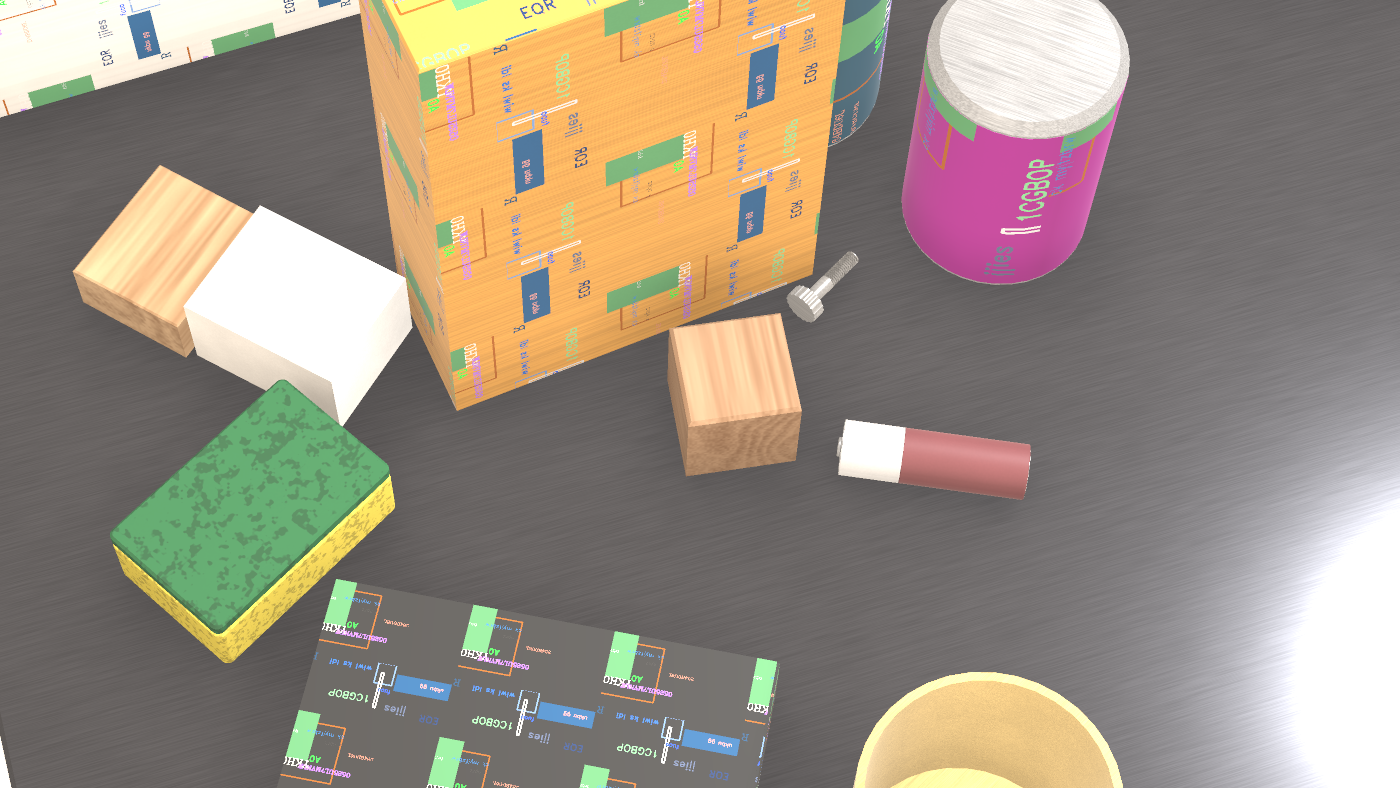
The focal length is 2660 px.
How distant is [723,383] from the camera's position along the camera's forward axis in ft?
3.195

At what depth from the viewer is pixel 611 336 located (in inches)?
40.01

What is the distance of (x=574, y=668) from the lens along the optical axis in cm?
93.0

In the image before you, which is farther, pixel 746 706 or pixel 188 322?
pixel 188 322

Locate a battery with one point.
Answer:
(934, 459)

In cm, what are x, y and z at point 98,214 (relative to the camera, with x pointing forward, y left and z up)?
(105.1, 23.8, 7.1)

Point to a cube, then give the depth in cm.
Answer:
[733, 394], 97.2 cm

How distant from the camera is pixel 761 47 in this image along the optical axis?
893mm

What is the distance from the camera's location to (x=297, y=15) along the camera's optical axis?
42.79 inches

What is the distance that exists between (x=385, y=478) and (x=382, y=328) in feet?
0.213

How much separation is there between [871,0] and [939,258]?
0.354 ft

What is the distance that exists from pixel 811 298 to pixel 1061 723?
0.220 meters

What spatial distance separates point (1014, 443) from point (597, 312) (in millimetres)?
163

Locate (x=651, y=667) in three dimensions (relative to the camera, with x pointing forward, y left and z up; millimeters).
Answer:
(931, 17, -96)

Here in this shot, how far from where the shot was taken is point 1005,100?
0.955 meters

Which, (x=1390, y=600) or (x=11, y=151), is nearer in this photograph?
(x=1390, y=600)

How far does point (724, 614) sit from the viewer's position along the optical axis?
975mm

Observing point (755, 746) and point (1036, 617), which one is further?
point (1036, 617)

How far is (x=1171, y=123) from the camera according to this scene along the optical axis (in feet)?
3.562
